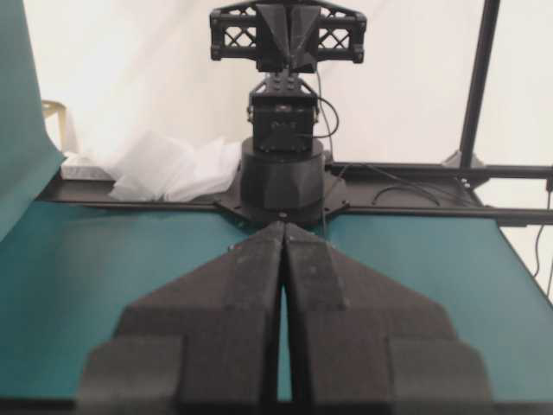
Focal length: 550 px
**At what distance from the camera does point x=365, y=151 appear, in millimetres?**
I'd say 1135 mm.

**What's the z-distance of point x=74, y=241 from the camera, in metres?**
Depth: 0.717 m.

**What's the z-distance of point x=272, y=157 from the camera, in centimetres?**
Maybe 72.9 cm.

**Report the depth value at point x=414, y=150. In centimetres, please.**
Depth: 112.6 cm.

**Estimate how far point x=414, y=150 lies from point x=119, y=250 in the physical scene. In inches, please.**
approx 26.4 in

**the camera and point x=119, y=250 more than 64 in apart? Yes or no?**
no

